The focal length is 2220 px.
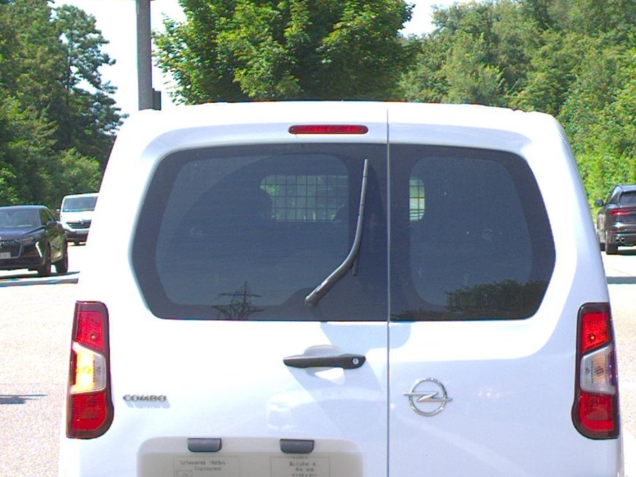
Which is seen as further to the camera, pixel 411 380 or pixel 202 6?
pixel 202 6

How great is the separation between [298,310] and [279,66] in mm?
41394

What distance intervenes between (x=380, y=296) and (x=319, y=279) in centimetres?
153

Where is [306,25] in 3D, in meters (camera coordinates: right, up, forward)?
(-0.26, 4.63, 48.59)

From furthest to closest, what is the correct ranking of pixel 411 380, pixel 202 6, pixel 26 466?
pixel 202 6
pixel 26 466
pixel 411 380

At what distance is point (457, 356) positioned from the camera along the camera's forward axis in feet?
21.7

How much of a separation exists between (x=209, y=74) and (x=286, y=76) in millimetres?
2528

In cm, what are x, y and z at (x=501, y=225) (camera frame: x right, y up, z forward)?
(57, 4, 688)

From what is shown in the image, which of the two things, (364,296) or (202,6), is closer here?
(364,296)

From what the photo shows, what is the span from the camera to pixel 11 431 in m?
14.3

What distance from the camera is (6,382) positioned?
59.7 feet

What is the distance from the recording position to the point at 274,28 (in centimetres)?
4891

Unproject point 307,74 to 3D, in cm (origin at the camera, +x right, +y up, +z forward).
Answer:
(-22, 360, 4896)

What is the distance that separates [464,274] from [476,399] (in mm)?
412

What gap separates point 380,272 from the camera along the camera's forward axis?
6.59 m

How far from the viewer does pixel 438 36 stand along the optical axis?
4973 centimetres

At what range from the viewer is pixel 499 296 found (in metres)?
7.11

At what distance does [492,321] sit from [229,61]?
42383mm

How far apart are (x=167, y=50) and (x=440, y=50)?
9733mm

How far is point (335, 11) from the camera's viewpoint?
48345 millimetres

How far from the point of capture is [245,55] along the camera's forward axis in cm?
4841

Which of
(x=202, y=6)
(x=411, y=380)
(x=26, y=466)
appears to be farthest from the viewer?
(x=202, y=6)
